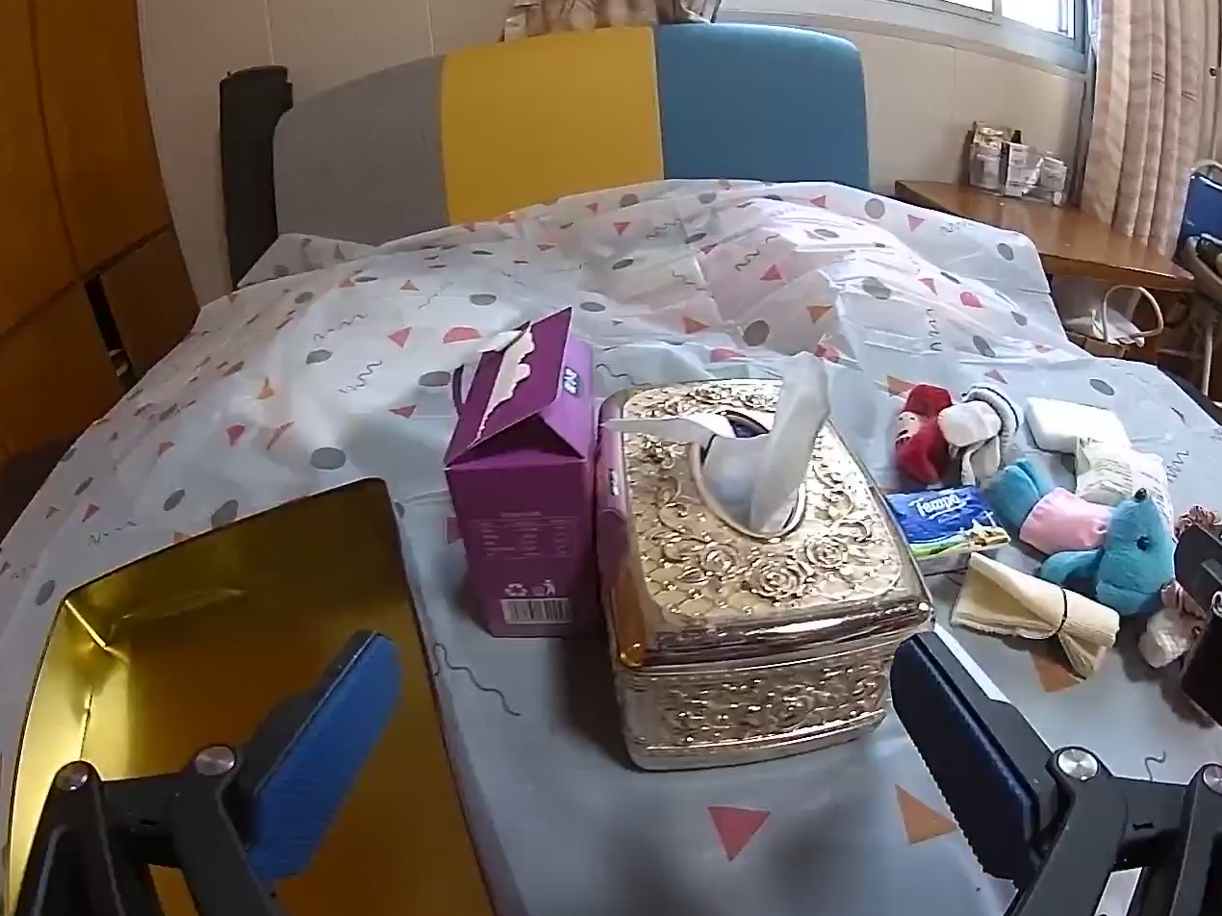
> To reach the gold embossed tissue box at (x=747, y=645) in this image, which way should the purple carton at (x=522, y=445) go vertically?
down
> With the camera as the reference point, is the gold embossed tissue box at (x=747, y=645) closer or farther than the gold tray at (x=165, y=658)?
closer
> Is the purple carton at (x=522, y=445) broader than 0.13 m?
no
